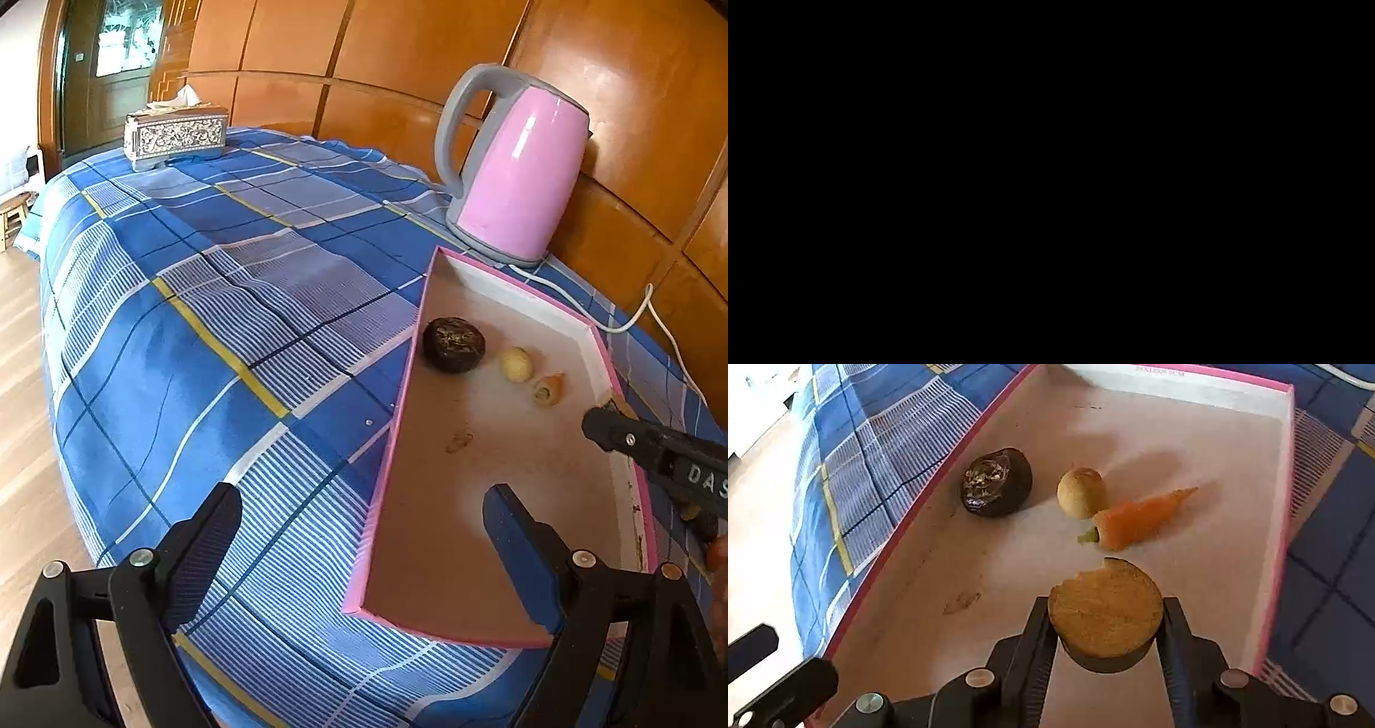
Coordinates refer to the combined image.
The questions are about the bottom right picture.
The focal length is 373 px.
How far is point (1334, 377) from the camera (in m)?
0.25
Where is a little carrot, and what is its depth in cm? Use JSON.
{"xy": [1144, 516], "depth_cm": 18.1}
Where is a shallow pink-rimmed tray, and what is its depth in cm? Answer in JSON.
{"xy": [1174, 381], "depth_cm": 23.7}
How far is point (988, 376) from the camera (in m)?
0.32
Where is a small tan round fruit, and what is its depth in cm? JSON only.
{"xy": [1081, 493], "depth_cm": 18.7}
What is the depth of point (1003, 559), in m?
0.19
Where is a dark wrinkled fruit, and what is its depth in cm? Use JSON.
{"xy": [996, 482], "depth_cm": 19.5}
